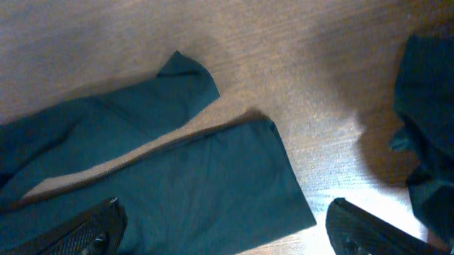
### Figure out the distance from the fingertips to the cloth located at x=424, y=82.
7.6 inches

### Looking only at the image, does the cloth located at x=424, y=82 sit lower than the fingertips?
no

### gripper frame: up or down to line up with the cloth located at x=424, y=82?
up

